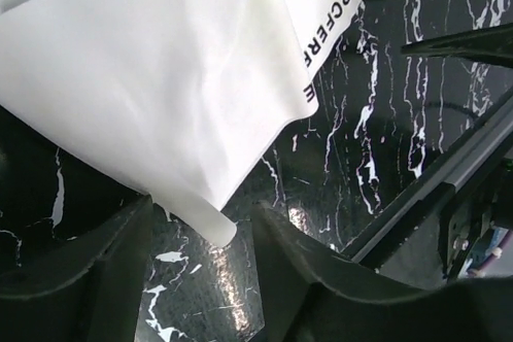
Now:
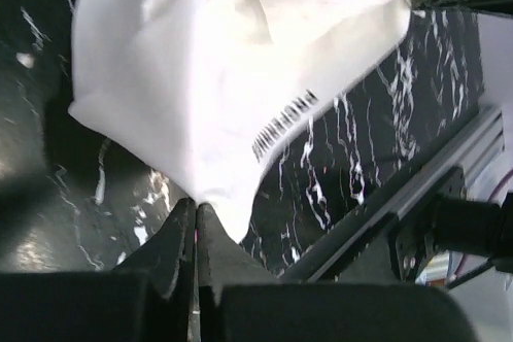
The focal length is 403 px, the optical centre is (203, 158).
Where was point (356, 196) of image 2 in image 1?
[414, 169]
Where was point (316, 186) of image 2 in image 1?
[370, 164]
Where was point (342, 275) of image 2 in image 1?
[384, 266]
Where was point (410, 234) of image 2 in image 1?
[466, 210]
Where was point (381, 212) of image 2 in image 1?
[433, 182]
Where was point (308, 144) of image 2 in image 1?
[367, 109]
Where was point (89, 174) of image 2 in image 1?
[39, 182]
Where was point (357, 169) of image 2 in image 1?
[420, 136]
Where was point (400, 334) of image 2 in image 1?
on the gripper
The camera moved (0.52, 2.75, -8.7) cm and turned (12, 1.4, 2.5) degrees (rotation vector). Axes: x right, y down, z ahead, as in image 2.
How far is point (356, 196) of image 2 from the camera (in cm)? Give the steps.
Match in image 1: (414, 169)
Lens distortion: small
With the camera's turn undone = (414, 169) rotated by (-12, -1.4, -2.5) degrees = (409, 245)
Parallax in x = 409 − 356 = 53 px
Pixels from centre = 409 − 203 = 206 px
Depth = (focal length × move right − pixels from centre × move ahead) ÷ parallax = (403 × 0.52 − 206 × (-8.7)) ÷ 53 = (209.56 − (-1792.2)) ÷ 53 = 2001.76 ÷ 53 = 37.8 cm
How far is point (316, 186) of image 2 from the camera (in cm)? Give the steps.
Match in image 1: (370, 164)
Lens distortion: small
With the camera's turn undone = (370, 164) rotated by (-12, -1.4, -2.5) degrees = (364, 242)
Parallax in y = 242 − 186 = 56 px
Pixels from centre = 242 − 158 = 84 px
Depth = (focal length × move down − pixels from centre × move ahead) ÷ parallax = (403 × 2.75 − 84 × (-8.7)) ÷ 56 = (1108.25 − (-730.8)) ÷ 56 = 1839.05 ÷ 56 = 32.8 cm
